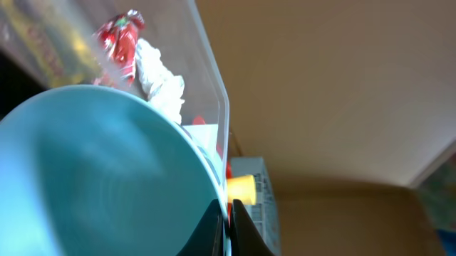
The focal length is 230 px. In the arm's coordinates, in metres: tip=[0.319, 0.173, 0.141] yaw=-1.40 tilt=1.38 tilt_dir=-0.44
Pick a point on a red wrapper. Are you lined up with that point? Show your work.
Red wrapper: at (117, 32)
Where the gripper would land if it went straight down: (62, 215)
Gap right in the image ≈ 0.028 m
Gap up in the image ≈ 0.185 m
Image right, in the arm's axes = (cos(yaw), sin(yaw)) = (cos(-1.40), sin(-1.40)) = (0.170, -0.985)
Image up, in the arm's axes = (-sin(yaw), cos(yaw)) = (0.985, 0.170)
Move = gap right · image right + gap up · image up = 0.028 · (0.170, -0.985) + 0.185 · (0.985, 0.170) = (0.187, 0.004) m
Goal = tip + move = (0.319, 0.173) + (0.187, 0.004) = (0.506, 0.177) m
Distance to move = √(0.187² + 0.004²) = 0.187 m
Lined up (within 0.02 m)? 0.187 ≥ 0.02, so no
